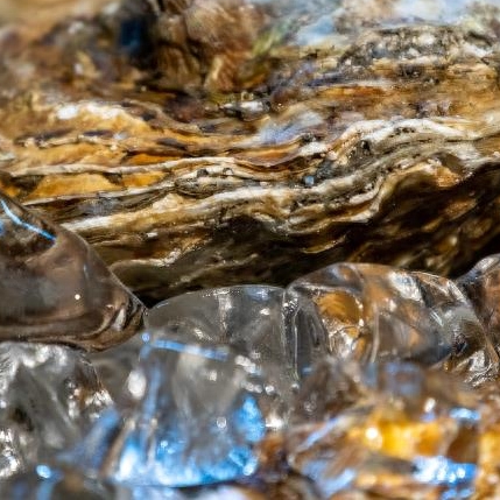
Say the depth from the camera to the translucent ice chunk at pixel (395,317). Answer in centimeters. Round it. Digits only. 18
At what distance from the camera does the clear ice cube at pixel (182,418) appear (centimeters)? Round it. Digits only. 16
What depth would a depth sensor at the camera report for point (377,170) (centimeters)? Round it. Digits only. 18
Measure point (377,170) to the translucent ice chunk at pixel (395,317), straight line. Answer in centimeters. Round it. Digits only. 2
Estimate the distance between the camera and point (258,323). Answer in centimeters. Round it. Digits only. 18
